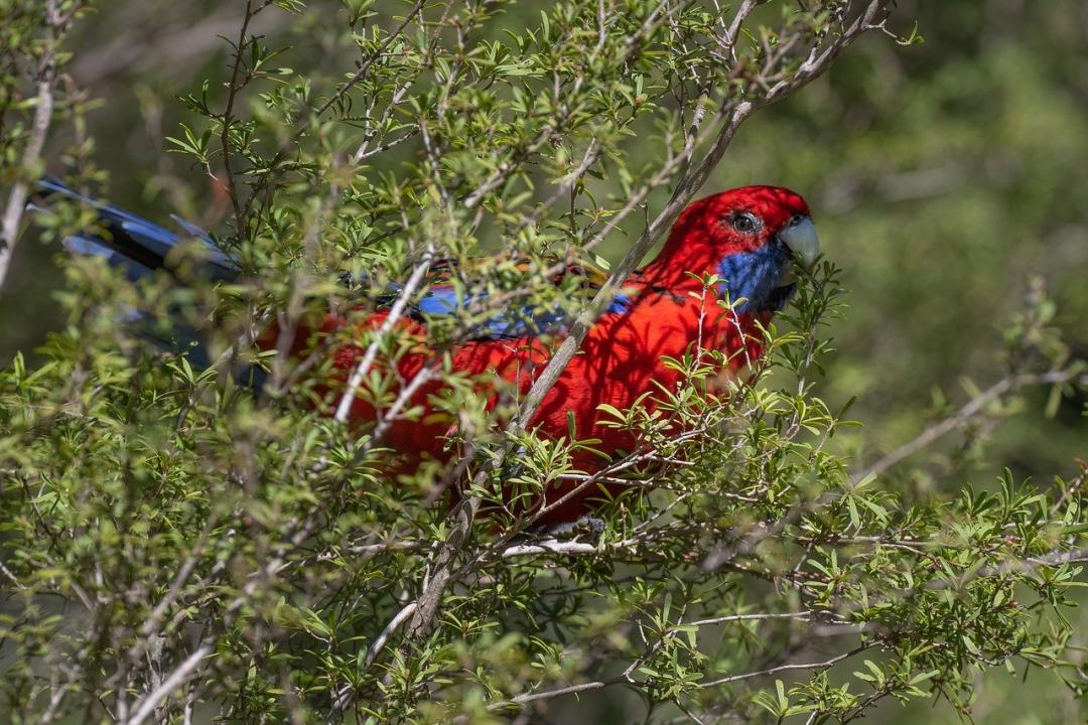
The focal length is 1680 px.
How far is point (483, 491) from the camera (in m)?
0.527
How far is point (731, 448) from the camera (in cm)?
54.2
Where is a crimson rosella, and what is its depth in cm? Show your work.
Location: (602, 355)
Endpoints: (70, 247), (788, 296)
Size in pixels = √((788 − 70)² + (296 − 247)²) = 720 px
Real size ≈ 28.0 cm
Depth = focal length × real size / size in pixels = 1680 × 28.0 / 720 = 65.3 cm
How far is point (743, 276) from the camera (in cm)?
74.1
